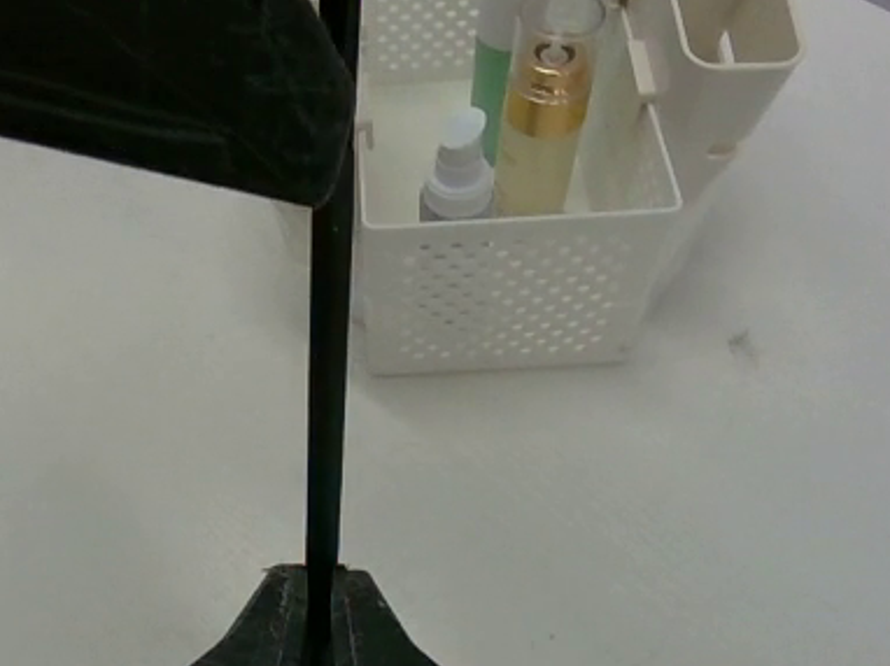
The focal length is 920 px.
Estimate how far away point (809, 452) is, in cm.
39.5
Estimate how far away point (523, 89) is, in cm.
38.9
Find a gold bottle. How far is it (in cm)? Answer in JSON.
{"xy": [562, 19], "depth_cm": 36.6}
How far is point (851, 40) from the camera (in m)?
0.518
